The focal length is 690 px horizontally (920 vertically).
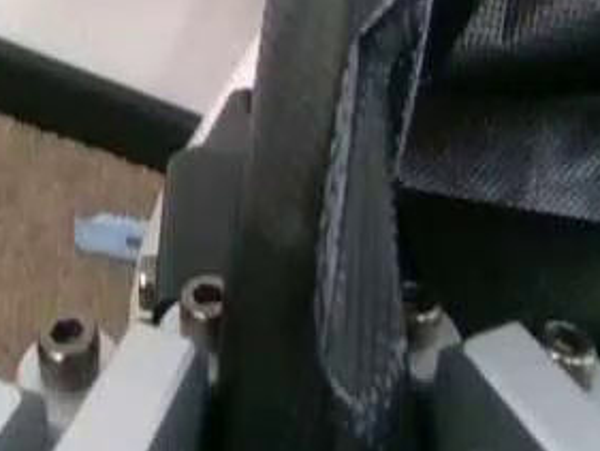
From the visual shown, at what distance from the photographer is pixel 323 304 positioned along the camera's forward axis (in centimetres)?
8.8

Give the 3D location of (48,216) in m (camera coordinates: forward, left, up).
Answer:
(0.457, 0.173, 0.004)

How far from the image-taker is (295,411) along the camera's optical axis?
0.292 ft

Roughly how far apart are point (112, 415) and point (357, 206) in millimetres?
35

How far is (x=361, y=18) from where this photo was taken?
88 millimetres

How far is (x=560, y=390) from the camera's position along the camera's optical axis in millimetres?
84

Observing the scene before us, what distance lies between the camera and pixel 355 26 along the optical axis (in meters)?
0.088

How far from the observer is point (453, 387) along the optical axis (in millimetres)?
93

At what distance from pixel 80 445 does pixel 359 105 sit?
0.045 metres

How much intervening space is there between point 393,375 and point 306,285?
14 millimetres

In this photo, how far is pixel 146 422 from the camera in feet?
0.251

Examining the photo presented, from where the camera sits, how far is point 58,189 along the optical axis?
0.469 metres

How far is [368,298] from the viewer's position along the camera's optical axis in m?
0.089

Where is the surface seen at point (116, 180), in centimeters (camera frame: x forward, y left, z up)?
(50.2, 13.7, 2.5)

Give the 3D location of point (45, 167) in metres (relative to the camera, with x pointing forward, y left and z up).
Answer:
(0.469, 0.180, 0.030)

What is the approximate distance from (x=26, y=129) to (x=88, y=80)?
0.054 metres
